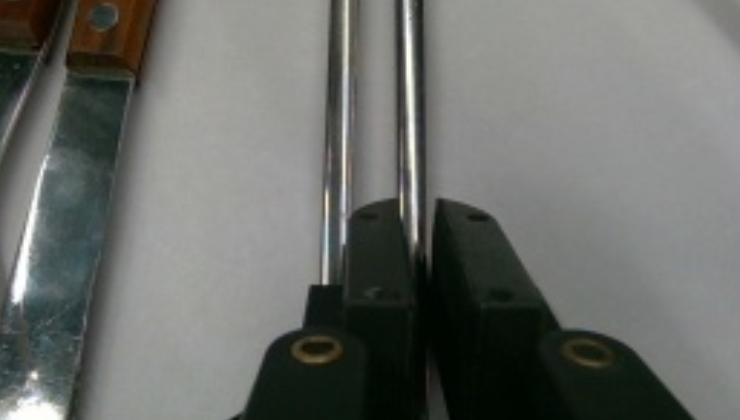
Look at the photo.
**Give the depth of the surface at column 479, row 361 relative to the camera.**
approximately 7.1 centimetres

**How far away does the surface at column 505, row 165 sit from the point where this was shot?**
approximately 12.0 centimetres

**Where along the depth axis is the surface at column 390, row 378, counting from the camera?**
approximately 7.3 centimetres

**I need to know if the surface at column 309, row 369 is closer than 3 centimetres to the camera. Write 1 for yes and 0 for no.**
0

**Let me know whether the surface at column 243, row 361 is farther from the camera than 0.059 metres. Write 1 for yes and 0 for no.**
1

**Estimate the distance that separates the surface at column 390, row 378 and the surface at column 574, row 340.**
approximately 2.1 centimetres

